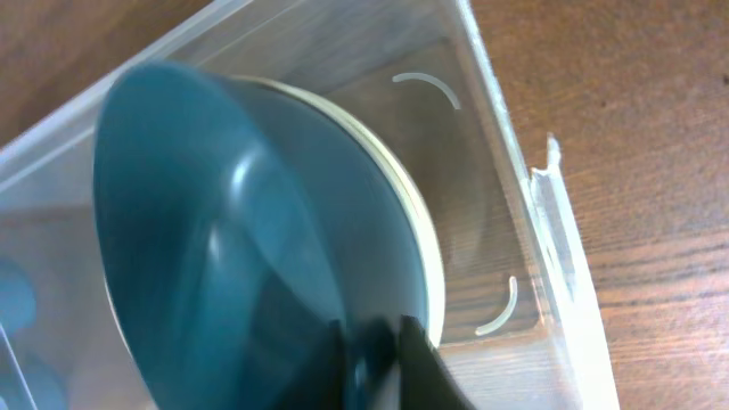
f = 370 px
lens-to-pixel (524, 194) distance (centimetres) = 18.4
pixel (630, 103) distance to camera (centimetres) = 16.2
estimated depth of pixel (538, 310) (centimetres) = 19.1
